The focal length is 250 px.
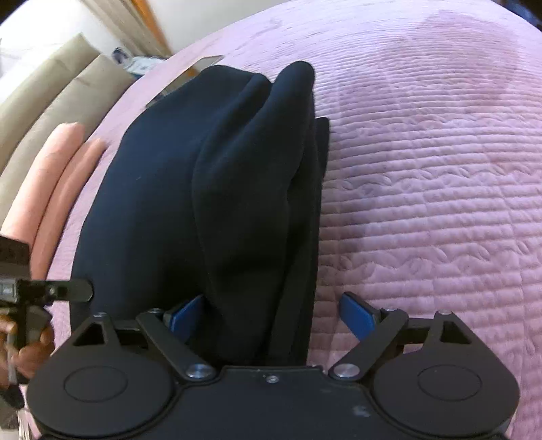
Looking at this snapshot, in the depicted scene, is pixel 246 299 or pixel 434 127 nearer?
pixel 246 299

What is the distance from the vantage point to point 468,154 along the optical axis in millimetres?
155

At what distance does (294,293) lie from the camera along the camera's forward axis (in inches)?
5.31

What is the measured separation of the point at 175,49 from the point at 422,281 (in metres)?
2.214

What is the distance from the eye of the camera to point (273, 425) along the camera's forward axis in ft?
0.131

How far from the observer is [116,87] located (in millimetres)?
1114

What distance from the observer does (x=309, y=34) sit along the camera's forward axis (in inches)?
15.45

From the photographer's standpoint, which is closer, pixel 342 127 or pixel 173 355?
pixel 173 355

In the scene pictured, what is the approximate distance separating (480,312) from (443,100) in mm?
209

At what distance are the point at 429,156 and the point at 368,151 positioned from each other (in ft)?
0.176

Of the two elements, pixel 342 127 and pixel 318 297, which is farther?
pixel 342 127

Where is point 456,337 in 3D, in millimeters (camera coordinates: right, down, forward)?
(65, 36, 67)

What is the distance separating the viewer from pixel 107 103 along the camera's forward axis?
108.4 centimetres

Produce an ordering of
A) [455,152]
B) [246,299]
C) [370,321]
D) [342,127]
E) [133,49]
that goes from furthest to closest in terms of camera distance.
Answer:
[133,49] > [342,127] > [455,152] > [246,299] > [370,321]

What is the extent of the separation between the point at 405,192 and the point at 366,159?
0.153 ft

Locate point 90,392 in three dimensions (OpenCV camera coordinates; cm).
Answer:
(-4.5, 3.8, 3.9)

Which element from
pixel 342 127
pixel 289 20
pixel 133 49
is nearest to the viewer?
pixel 342 127

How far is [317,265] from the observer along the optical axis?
169 mm

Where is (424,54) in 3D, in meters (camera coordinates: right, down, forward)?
(0.204, -0.250, 0.232)

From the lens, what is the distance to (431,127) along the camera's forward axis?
0.181 m

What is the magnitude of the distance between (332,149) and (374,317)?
0.546 feet

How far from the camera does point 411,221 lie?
157mm

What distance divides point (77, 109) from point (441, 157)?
158.9cm
